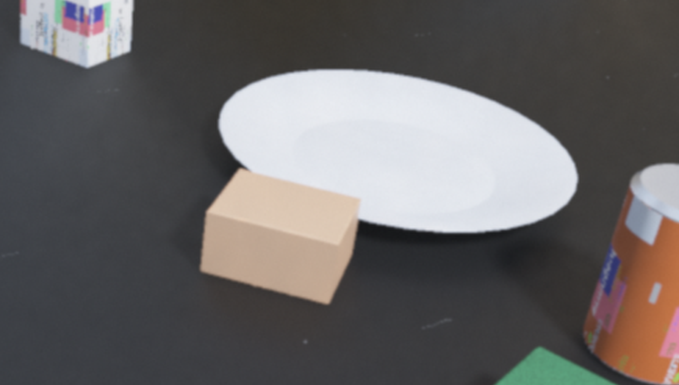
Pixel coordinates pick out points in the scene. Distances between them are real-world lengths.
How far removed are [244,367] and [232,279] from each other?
86 mm

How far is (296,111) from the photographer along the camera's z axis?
86.6cm

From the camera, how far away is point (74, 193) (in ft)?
2.35

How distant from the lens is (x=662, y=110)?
1022mm

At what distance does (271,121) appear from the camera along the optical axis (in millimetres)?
839

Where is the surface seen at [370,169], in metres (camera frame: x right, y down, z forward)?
(0.023, -0.017, 0.806)

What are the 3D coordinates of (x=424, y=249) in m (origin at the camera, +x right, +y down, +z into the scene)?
(0.057, 0.038, 0.720)

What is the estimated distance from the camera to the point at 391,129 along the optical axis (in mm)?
878

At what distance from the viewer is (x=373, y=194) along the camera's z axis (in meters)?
0.77

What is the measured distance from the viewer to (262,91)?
86.4 centimetres

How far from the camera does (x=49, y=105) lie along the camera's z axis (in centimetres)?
83.0

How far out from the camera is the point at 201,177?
763 millimetres

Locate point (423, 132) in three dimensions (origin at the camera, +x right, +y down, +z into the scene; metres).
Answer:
(0.068, -0.049, 0.882)
